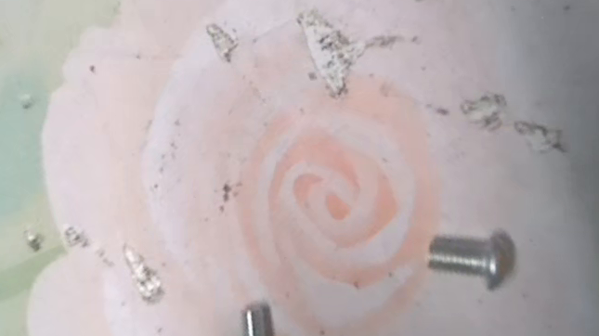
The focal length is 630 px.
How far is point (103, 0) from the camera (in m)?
0.127
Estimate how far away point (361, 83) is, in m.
0.122
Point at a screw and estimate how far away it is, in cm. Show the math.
Location: (484, 257)
Edge pixels: (433, 238), (513, 266)
Span in the image = √((513 − 433)² + (266 − 238)²) = 85 px
True span ≈ 1.6 cm
Distance from the camera = focal length × true span / span in the image = 630 × 1.6 / 85 = 11.9 cm
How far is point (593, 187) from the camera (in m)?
0.118
